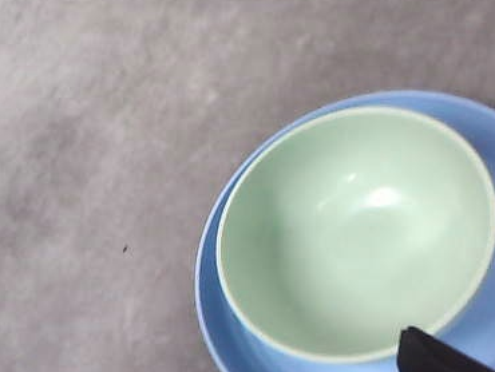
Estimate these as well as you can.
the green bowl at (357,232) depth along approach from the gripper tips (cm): 21.3
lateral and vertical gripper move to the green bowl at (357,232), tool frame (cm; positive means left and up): (-10.4, -6.9)
